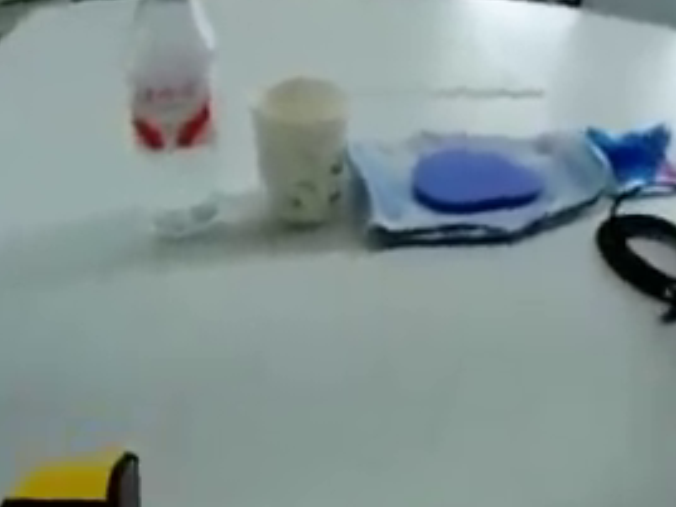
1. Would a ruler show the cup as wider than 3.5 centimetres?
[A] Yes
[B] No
A
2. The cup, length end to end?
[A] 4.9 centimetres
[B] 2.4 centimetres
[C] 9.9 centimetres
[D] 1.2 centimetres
C
